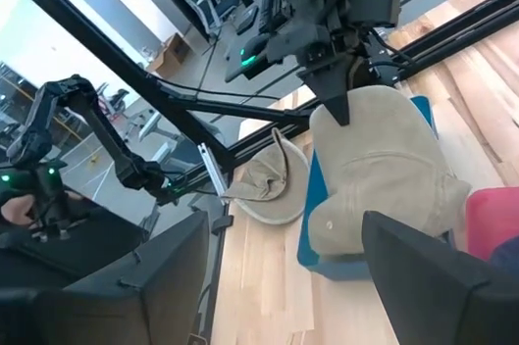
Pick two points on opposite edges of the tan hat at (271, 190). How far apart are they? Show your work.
Physical span ~ 15.1 cm
Opposite edges: (253, 215), (301, 151)
Span in pixels = sqrt((301 - 253)**2 + (215 - 151)**2) = 80 px
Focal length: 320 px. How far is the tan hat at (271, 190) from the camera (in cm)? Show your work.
Distance from the camera = focal length * physical span / span in pixels = 320 * 15.1 / 80 = 60.4 cm
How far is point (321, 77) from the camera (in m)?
0.35
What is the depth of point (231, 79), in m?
1.05
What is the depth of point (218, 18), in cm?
425.3
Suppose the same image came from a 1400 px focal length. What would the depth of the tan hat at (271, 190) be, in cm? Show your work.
Distance from the camera = focal length * physical span / span in pixels = 1400 * 15.1 / 80 = 264.2 cm
